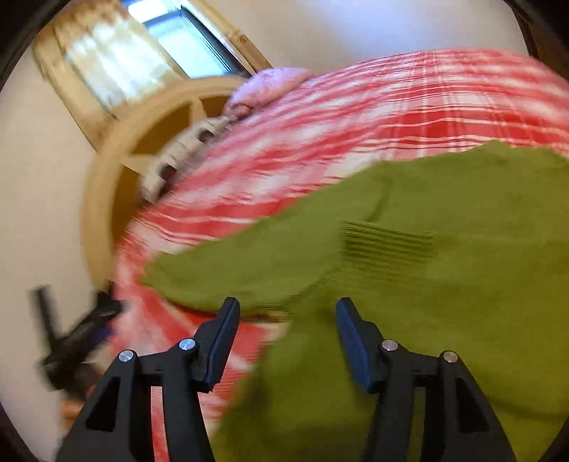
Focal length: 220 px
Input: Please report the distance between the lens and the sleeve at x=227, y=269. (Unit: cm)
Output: About 25.3 centimeters.
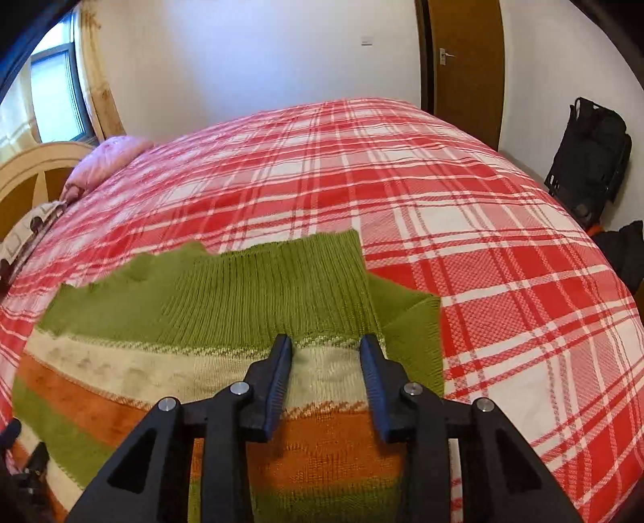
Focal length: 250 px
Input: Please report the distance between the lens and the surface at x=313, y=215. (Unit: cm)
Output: About 22.1 centimeters.
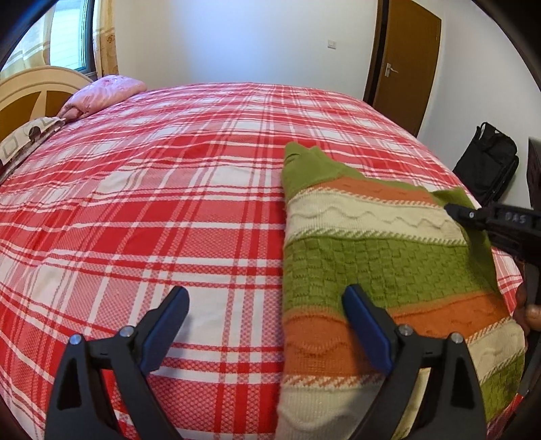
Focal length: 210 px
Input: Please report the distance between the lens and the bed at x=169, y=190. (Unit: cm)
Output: About 20.9 centimeters.
